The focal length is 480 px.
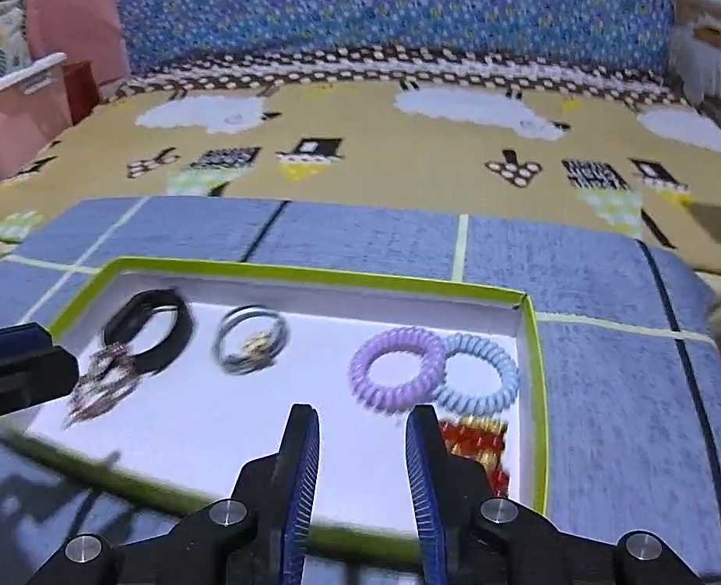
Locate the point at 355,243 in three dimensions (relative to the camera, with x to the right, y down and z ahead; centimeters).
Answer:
(-0.4, -3.7, 36.0)

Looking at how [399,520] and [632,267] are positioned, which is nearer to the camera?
[399,520]

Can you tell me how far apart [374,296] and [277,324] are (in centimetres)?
6.1

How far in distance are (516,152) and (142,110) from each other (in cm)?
81.8

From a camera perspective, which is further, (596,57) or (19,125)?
(596,57)

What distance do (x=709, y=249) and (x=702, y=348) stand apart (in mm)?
296

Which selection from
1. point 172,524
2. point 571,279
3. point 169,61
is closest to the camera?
point 172,524

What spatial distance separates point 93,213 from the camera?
437 millimetres

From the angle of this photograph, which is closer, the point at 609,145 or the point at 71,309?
the point at 71,309

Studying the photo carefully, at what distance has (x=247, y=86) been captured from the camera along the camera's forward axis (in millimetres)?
1047

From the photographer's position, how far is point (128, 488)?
0.613 feet

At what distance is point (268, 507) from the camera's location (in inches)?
3.21

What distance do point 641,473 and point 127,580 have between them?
22.6cm

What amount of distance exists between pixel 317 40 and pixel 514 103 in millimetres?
640

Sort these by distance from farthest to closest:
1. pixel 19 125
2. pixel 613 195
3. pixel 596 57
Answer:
1. pixel 596 57
2. pixel 19 125
3. pixel 613 195

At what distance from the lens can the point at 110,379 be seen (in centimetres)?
24.4

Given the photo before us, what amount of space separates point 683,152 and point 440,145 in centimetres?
48.5

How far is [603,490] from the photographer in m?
0.19

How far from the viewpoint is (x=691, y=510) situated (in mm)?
173

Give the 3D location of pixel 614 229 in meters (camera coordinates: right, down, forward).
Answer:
(0.296, -0.074, 0.500)

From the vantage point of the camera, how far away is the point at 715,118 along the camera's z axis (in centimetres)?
89.5

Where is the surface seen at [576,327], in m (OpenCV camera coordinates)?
(0.136, 0.021, 0.280)

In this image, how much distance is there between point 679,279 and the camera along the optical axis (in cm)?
31.4
